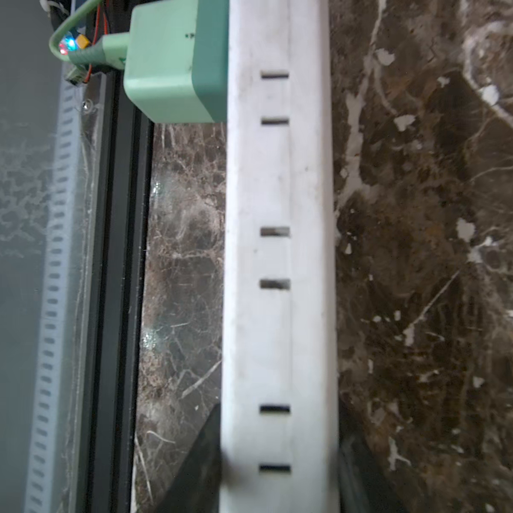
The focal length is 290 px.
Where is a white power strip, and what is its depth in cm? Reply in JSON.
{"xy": [278, 423], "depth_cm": 6.8}
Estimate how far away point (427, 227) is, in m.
0.15
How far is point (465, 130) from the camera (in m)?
0.14
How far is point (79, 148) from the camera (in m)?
0.27
